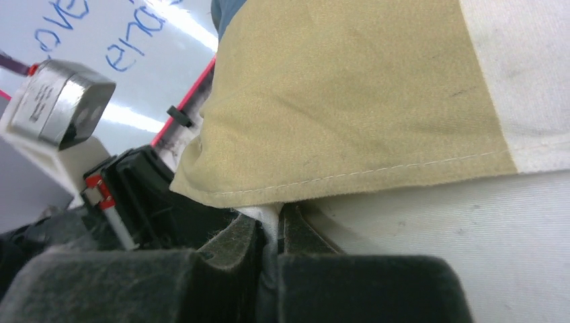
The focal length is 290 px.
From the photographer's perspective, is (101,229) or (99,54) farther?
(99,54)

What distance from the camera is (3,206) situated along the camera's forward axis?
0.501 meters

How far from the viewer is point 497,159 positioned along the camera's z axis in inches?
2.84

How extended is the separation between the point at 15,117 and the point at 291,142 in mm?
149

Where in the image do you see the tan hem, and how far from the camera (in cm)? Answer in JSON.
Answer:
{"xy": [336, 101], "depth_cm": 9.2}

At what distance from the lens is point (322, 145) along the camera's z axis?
0.303 ft

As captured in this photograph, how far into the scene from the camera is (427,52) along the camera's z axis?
8.2 centimetres

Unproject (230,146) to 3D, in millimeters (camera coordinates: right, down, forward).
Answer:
(-21, -6, 108)

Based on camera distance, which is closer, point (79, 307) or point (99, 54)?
point (79, 307)

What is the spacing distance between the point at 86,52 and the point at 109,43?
0.032 m

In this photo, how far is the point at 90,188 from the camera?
0.160 meters

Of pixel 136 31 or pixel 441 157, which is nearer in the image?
pixel 441 157

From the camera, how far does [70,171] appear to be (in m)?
0.159

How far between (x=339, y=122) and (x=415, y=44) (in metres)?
0.031

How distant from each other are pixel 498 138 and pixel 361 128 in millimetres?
34

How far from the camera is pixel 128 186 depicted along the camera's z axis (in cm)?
17.0

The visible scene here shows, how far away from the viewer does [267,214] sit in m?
0.104

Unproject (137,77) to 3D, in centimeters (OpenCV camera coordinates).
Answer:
(-20.3, -11.7, 39.3)
